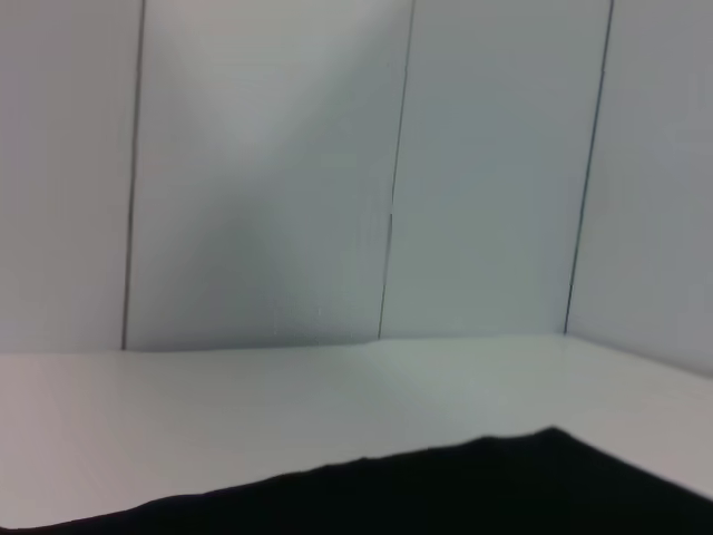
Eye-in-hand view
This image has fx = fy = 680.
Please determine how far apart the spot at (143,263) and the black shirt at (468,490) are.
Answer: It comes to 21.0 in.
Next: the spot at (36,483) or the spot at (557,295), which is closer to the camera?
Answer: It's the spot at (36,483).
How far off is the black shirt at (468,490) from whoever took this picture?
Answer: The black shirt at (468,490) sits about 21.6 in away.
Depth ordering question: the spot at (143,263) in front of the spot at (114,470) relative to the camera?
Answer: No
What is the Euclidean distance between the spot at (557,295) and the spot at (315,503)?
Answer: They're about 34.0 in apart.
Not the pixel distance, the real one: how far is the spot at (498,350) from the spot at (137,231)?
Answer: Close to 22.7 in.
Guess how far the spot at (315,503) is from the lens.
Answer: It's about 19.9 in away.
